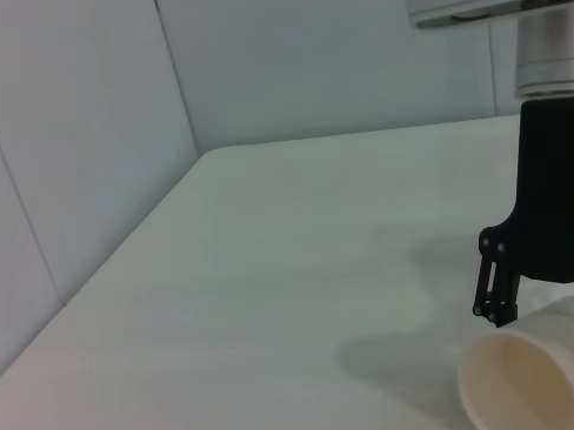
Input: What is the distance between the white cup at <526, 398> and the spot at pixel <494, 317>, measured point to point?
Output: About 5.4 centimeters.
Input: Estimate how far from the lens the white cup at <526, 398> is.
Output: Estimated at 37.8 centimeters.
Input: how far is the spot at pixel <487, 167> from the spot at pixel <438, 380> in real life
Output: Somewhere around 35.2 centimeters.
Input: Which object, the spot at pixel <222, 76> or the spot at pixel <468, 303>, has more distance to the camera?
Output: The spot at pixel <222, 76> is farther.
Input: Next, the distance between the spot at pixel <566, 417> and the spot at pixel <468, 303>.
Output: About 16.3 centimeters apart.
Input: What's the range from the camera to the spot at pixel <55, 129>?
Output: Around 65.1 centimeters.
